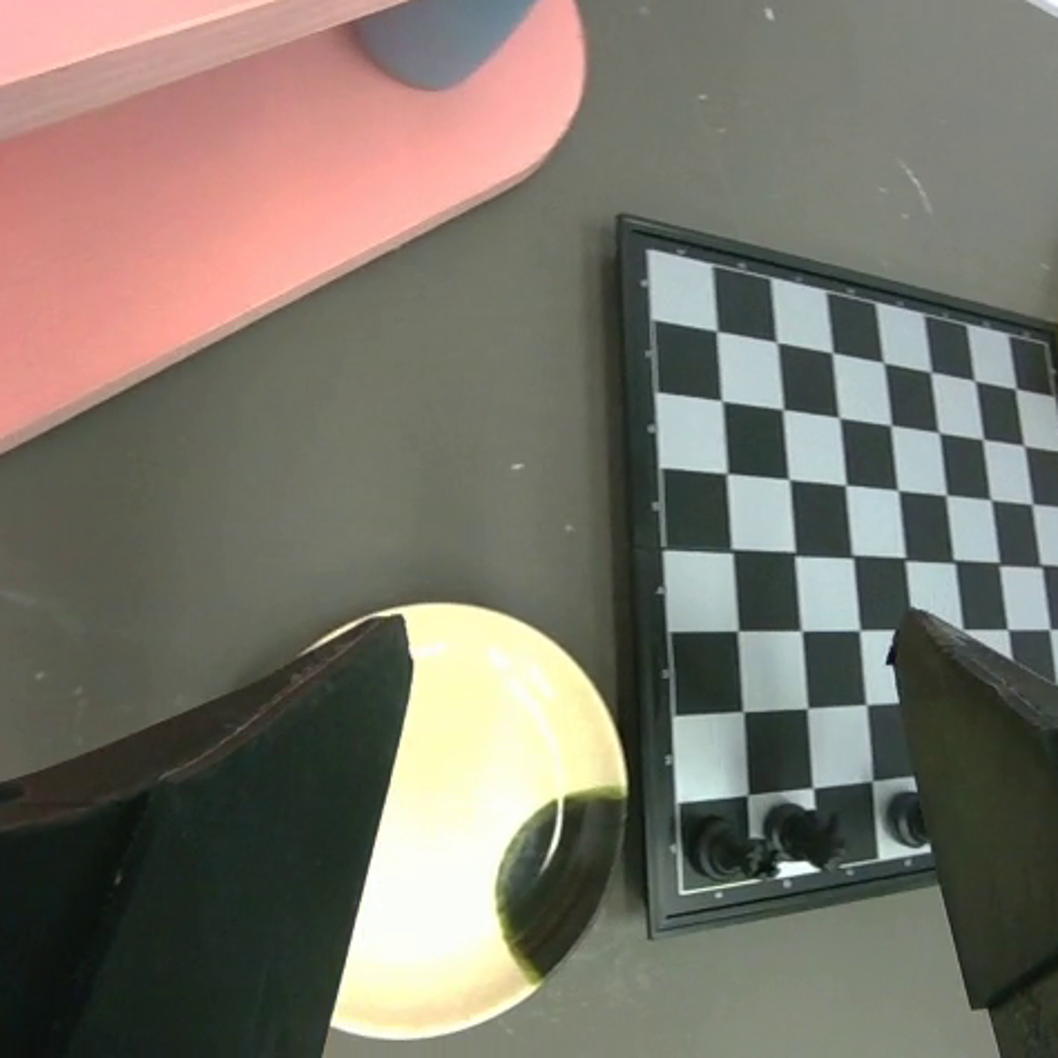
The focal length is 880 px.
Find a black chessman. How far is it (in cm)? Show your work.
Location: (802, 835)
Edges: (766, 825), (844, 847)
Span in the image = √((844 − 766)² + (847 − 825)²) = 81 px
Real span ≈ 3.5 cm
Distance = focal length × real span ÷ span in the image = 880 × 3.5 ÷ 81 = 38.0 cm
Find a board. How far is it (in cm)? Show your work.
Location: (851, 445)
Edges: (851, 273), (881, 891)
Span in the image = √((881 − 851)² + (891 − 273)²) = 619 px
Real span ≈ 31.1 cm
Distance = focal length × real span ÷ span in the image = 880 × 31.1 ÷ 619 = 44.2 cm
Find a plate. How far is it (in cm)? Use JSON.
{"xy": [505, 811], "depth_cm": 33.9}
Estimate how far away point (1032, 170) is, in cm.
61.0
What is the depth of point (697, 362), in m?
0.41
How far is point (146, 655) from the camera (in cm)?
29.6
